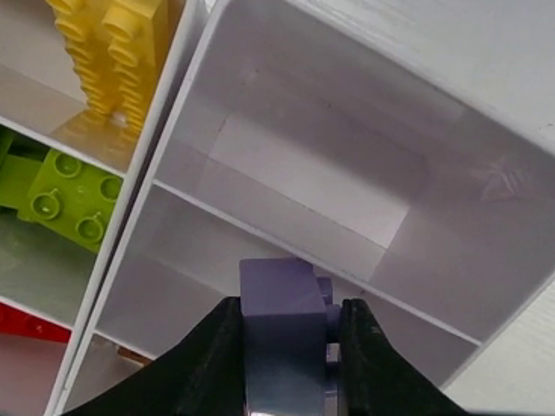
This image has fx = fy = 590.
estimated depth of the smooth lilac brick near (282, 300): 13.9 centimeters
the smooth lilac brick near (282, 300) to the tray near (540, 198) straight line: 7.1 centimeters
the spot at (147, 294) observed depth: 21.0 centimeters
straight-line distance the spot at (363, 409) to the yellow long brick near (109, 17): 12.0 centimeters
range to the spot at (300, 155): 25.0 centimeters
depth order the yellow long brick near (109, 17) vs the spot at (517, 404) - farther: The spot at (517, 404)
